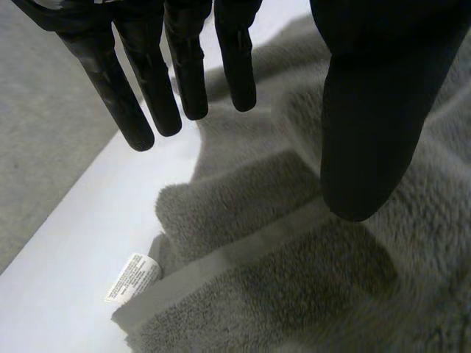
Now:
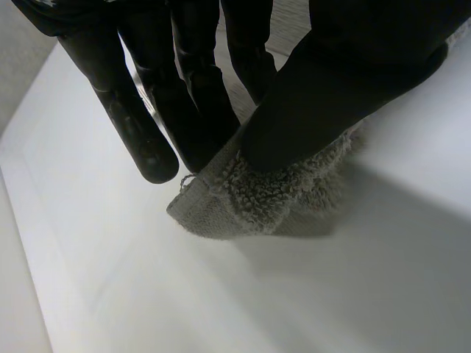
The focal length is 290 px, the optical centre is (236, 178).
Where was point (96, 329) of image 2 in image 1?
out of view
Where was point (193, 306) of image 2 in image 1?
out of view
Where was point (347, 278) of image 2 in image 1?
out of view
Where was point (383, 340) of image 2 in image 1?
out of view
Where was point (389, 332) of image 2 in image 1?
out of view
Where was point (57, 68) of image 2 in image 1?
[27, 264]
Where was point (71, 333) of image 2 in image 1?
out of view
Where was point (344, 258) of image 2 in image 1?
out of view
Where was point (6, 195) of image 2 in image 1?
out of view
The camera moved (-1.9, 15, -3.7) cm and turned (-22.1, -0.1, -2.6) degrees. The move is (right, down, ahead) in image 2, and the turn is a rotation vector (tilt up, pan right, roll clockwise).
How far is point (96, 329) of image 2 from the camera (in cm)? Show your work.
Same point in image 1: out of view, so can't triangulate
Estimated depth ≈ 26.2 cm
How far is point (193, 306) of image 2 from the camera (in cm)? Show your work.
Same point in image 1: out of view, so can't triangulate
Estimated depth ≈ 20.8 cm
